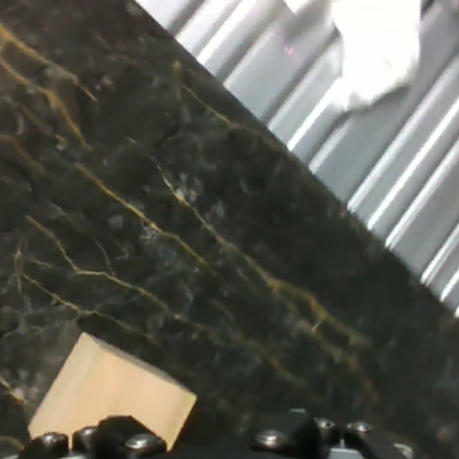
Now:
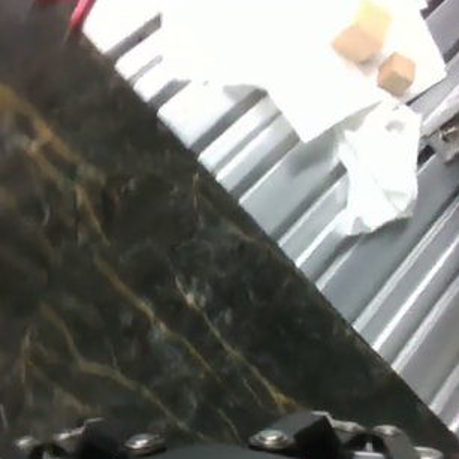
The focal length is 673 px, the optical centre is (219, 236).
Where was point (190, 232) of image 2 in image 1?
[175, 126]
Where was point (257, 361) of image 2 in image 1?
[252, 250]
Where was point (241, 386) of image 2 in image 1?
[236, 275]
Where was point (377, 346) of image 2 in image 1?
[374, 220]
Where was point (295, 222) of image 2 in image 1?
[288, 96]
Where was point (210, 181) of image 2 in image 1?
[192, 66]
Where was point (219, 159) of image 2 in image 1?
[202, 34]
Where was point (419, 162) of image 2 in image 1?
[422, 15]
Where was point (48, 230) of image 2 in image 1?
[24, 141]
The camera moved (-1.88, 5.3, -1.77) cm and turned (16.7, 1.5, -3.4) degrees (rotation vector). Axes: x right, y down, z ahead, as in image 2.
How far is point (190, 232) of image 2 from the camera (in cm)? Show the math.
Match in image 1: (175, 126)
Lens distortion: small
Corrected for the turn = (175, 126) rotated by (-16.7, -1.5, 3.4) degrees = (158, 321)
Parallax in y = 321 - 232 = 89 px
Pixels from centre = 321 - 236 = 85 px
Depth = (focal length * move down - pixels from centre * move ahead) / parallax = (673 * 5.3 - 85 * (-1.77)) / 89 = (3566.9 - (-150.45)) / 89 = 3717.35 / 89 = 41.8 cm
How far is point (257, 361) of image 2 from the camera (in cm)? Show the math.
Match in image 1: (252, 250)
Lens distortion: small
Corrected for the turn = (252, 250) rotated by (-16.7, -1.5, 3.4) degrees = (228, 455)
Parallax in y = 455 - 361 = 94 px
Pixels from centre = 455 - 236 = 219 px
Depth = (focal length * move down - pixels from centre * move ahead) / parallax = (673 * 5.3 - 219 * (-1.77)) / 94 = (3566.9 - (-387.63)) / 94 = 3954.53 / 94 = 42.1 cm
